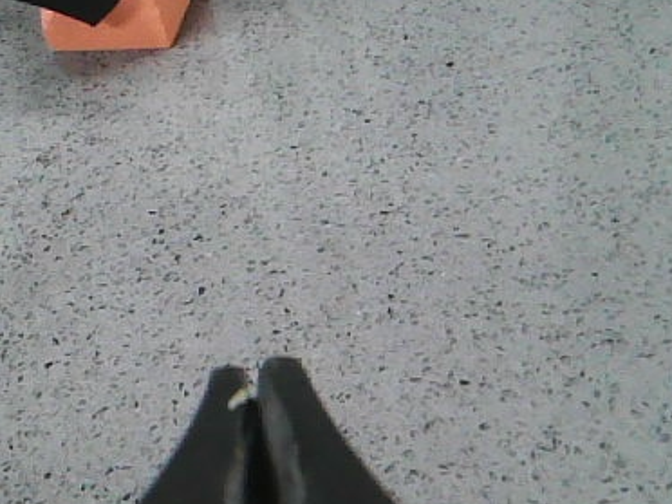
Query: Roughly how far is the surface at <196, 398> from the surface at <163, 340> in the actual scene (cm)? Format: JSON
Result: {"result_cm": 2.6}
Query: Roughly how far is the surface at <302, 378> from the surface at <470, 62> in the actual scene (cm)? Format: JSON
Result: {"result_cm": 26.9}
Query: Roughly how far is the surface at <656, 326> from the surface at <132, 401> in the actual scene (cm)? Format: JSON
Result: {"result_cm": 15.5}
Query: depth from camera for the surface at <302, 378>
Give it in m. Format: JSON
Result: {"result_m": 0.108}
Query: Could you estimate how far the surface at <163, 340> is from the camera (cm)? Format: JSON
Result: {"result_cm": 28.6}
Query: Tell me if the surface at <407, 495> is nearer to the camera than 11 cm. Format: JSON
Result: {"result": false}
